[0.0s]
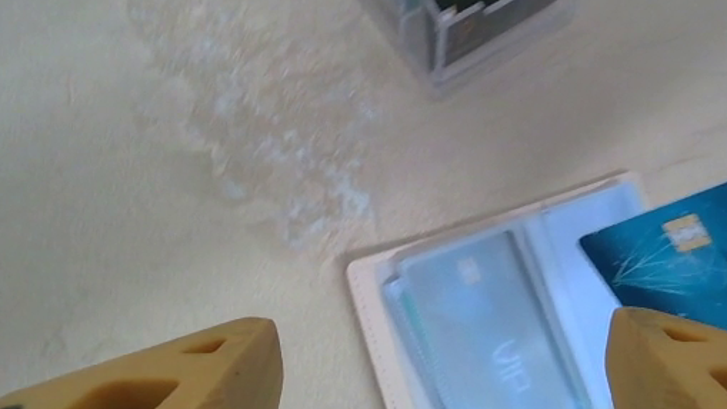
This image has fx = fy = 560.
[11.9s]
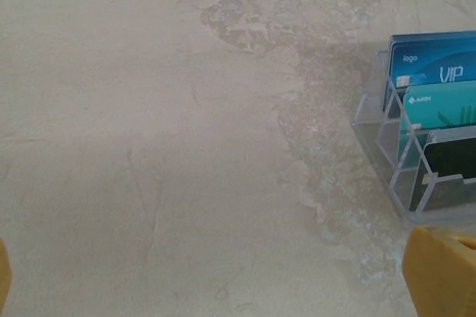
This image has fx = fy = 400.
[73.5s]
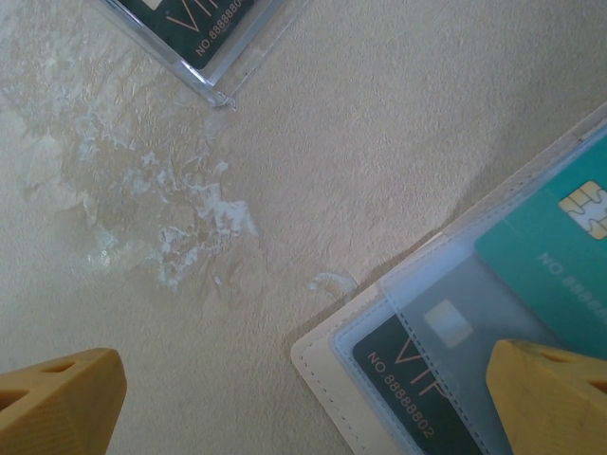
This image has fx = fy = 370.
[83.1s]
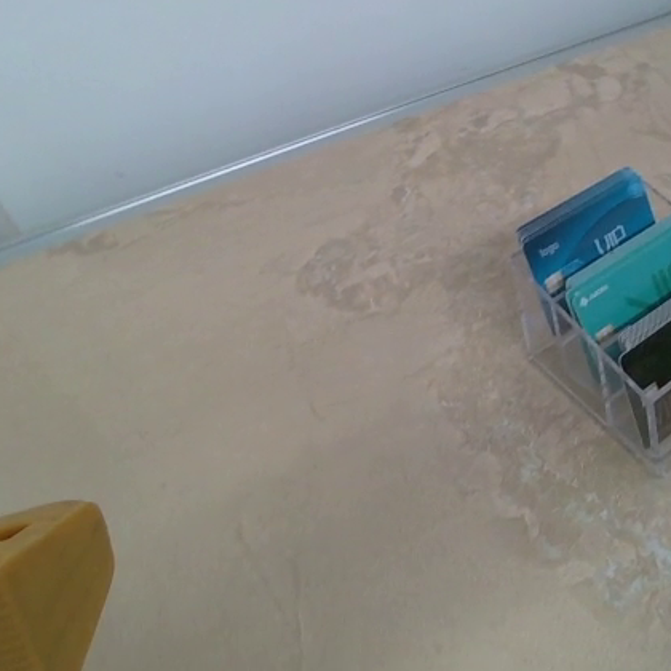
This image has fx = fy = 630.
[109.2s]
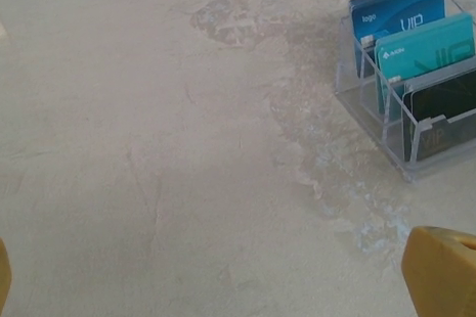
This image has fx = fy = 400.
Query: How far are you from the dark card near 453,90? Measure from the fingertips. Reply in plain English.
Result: Measured from the fingertips, the dark card near 453,90 is 26.5cm away.
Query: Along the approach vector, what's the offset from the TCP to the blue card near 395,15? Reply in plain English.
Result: The along-axis distance from the fingertips to the blue card near 395,15 works out to 23.9cm.
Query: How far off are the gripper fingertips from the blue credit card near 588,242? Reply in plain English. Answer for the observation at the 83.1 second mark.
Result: The separation between the fingertips and the blue credit card near 588,242 measures 26.6cm.
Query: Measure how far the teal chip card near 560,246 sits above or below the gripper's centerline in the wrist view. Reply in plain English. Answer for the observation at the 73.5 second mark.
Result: The up/down move of the end effector in its own frame that lines it up with the teal chip card near 560,246 is 2.7cm up.
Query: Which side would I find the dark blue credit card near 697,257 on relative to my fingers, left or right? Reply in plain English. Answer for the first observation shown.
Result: The side of the gripper that the dark blue credit card near 697,257 is on is the right.
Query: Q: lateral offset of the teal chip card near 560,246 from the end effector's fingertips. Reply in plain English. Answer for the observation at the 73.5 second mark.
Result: The lateral shift required before the jaws line up with the teal chip card near 560,246 is 6.4cm to the right.
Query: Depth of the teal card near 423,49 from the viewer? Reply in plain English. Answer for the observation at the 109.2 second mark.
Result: The z-distance from the camera to the teal card near 423,49 is 29.7cm.
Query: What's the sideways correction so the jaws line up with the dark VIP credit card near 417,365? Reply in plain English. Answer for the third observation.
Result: Measured sideways from the fingers, the position of the dark VIP credit card near 417,365 is 3.2cm to the right.
